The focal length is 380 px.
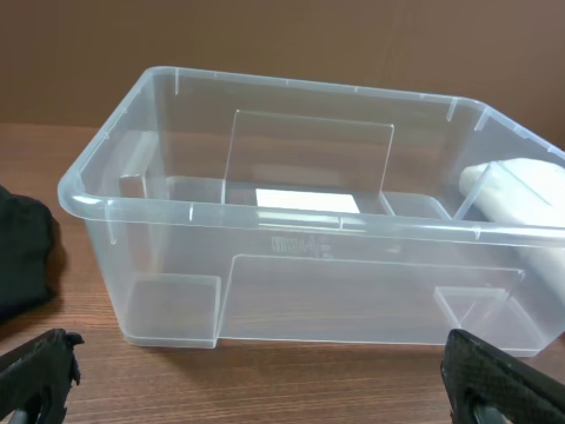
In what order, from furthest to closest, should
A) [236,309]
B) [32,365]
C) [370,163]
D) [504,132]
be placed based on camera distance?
[370,163]
[504,132]
[236,309]
[32,365]

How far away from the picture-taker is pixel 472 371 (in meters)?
0.085

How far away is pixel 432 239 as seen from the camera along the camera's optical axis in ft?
0.721

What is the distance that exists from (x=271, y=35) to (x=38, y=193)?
0.366 m

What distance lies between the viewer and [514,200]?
371 millimetres

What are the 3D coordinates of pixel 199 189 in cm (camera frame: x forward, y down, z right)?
(45.2, -2.7, -10.0)

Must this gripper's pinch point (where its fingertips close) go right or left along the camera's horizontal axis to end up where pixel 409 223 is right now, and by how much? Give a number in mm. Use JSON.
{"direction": "right", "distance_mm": 77}

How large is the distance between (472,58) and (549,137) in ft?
0.805

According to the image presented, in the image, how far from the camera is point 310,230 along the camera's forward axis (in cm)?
20.7

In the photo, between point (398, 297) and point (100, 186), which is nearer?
point (100, 186)

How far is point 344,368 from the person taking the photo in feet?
0.943

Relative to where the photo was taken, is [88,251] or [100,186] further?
[88,251]

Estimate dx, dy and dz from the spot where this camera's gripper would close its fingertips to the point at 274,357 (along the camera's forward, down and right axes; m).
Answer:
(0.190, 0.075, 0.000)

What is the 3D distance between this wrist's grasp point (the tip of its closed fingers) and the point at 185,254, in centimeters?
13.6

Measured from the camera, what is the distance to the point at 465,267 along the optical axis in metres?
0.250

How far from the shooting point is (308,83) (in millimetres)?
430

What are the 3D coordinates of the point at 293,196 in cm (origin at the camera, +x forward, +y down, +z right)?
(47.2, -1.9, 1.3)

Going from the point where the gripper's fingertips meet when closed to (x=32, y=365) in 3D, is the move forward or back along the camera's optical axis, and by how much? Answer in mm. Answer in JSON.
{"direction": "back", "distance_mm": 19}

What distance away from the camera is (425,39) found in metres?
0.578

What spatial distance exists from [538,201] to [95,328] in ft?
1.263

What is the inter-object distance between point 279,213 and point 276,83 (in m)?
0.259

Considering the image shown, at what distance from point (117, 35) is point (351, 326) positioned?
476mm

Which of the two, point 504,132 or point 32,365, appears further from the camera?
point 504,132

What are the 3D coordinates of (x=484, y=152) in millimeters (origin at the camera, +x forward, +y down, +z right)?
(434, -66, 223)

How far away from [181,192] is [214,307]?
218mm

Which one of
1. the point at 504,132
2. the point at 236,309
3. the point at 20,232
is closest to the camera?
the point at 236,309

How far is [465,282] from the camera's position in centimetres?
26.0
